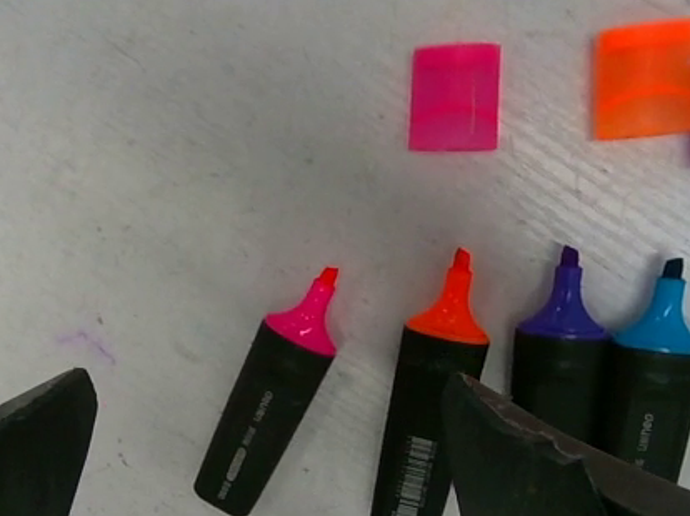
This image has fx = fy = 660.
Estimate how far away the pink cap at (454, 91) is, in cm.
18.9
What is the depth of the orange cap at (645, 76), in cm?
17.8
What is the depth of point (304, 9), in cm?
21.1
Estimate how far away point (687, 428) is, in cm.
19.6
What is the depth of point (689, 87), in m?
0.179
